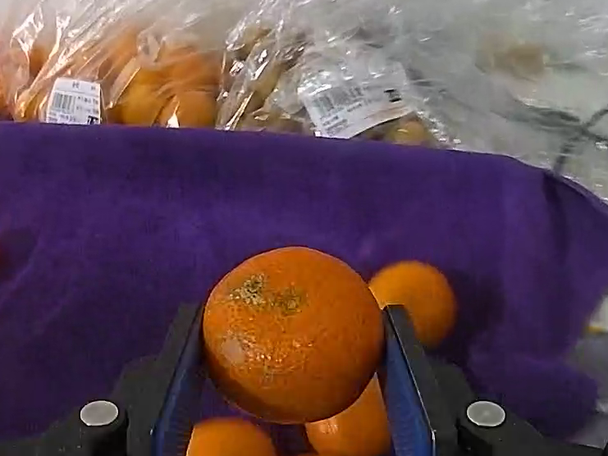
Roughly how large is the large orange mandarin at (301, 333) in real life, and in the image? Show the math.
True span ≈ 3.8 cm
Opposite edges: (203, 340), (382, 329)
Apparent span = √((382 - 203)² + (340 - 329)²) = 179 px
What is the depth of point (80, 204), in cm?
26.3
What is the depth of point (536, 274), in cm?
16.2
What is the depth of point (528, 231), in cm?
17.5
